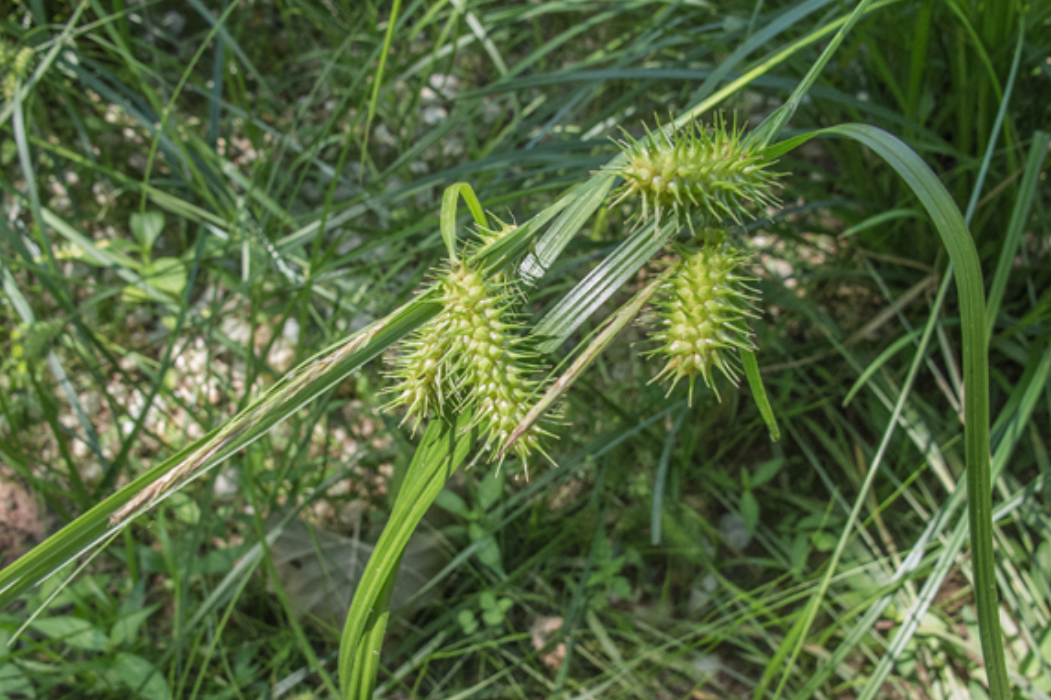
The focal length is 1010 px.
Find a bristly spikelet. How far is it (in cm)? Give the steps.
Position in the image: (472, 361)
Edges: (457, 262), (490, 459)
Size in pixels = sqrt((490 - 457)^2 + (459 - 262)^2) = 200 px
Physical size ≈ 3.4 cm
Depth = focal length * physical size / size in pixels = 1010 * 3.4 / 200 = 17.2 cm
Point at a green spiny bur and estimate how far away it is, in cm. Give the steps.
Position in the image: (694, 175)
Edges: (604, 169), (774, 180)
Size in pixels = sqrt((774 - 604)^2 + (180 - 169)^2) = 170 px
Physical size ≈ 2.9 cm
Depth = focal length * physical size / size in pixels = 1010 * 2.9 / 170 = 17.2 cm
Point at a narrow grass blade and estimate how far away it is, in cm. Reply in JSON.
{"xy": [382, 574], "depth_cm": 19.5}
